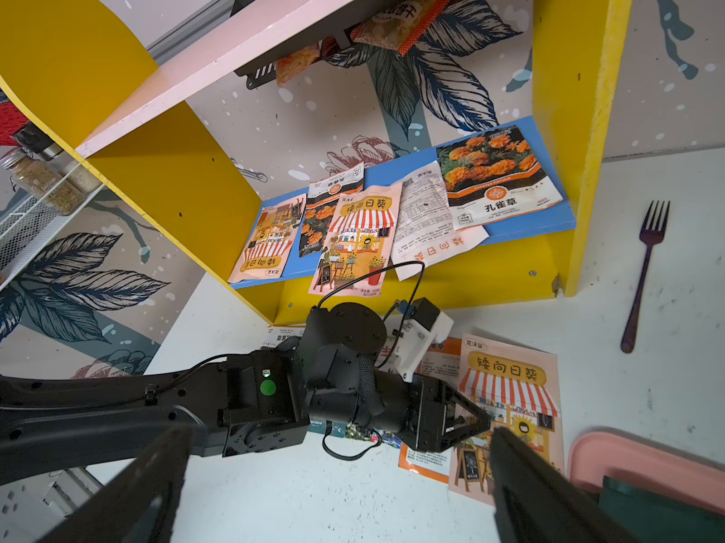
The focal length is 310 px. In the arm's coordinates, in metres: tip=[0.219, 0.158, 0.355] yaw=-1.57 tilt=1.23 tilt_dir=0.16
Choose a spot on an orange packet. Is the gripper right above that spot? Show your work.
Orange packet: pixel (425, 463)
Where the gripper would land: (464, 528)
Offset right in the picture ≈ -0.030 m
Offset up in the picture ≈ 0.060 m
Picture right, in the arm's axes = (cos(yaw), sin(yaw)) = (cos(-1.57), sin(-1.57)) = (0.001, -1.000)
Picture up, in the arm's axes = (-sin(yaw), cos(yaw)) = (1.000, 0.001)
Move = offset right × picture right + offset up × picture up = -0.030 × (0.001, -1.000) + 0.060 × (1.000, 0.001) = (0.060, 0.030) m
Target = tip + move = (0.219, 0.158) + (0.060, 0.030) = (0.279, 0.188) m
Distance to move = √(0.060² + 0.030²) = 0.067 m
Lined up (within 0.02 m)? 0.067 ≥ 0.02, so no
